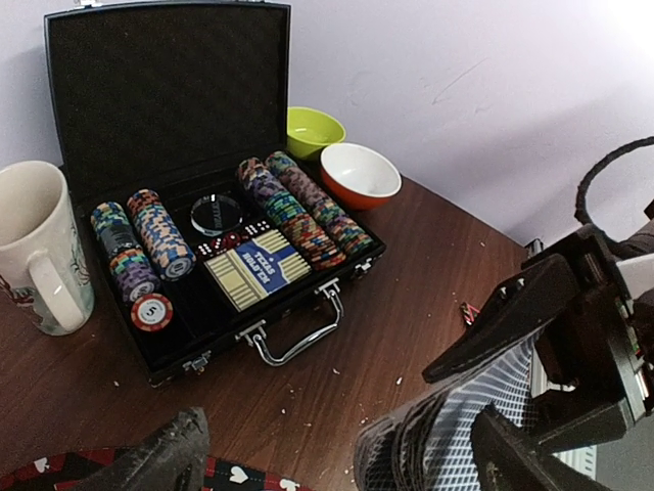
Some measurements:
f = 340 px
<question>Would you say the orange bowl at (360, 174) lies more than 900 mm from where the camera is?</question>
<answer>No</answer>
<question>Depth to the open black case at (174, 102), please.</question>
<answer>333 mm</answer>
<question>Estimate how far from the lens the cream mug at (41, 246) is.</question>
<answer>168 mm</answer>
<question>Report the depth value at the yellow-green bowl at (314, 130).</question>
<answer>546 mm</answer>
